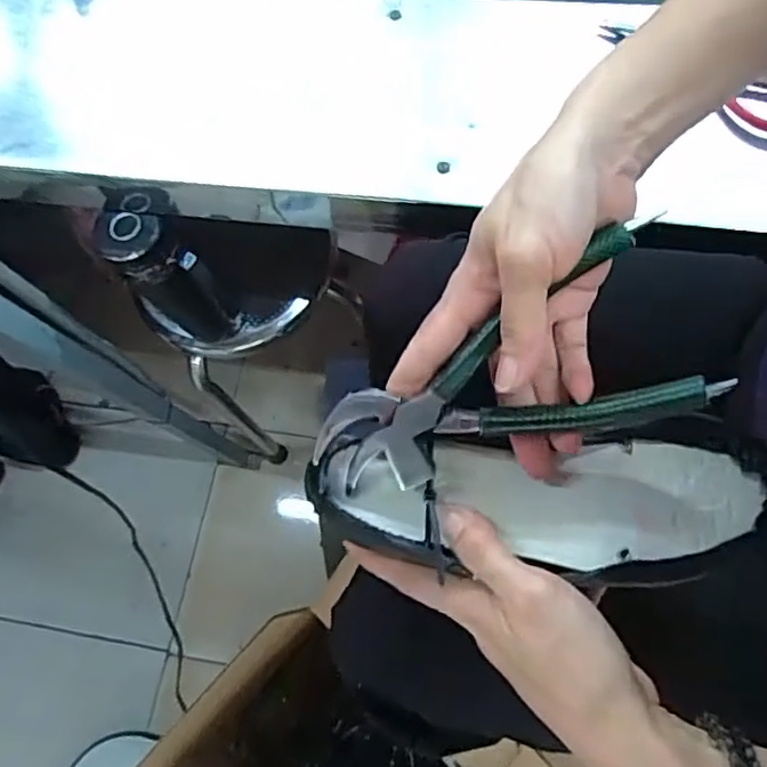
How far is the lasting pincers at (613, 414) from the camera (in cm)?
31.4
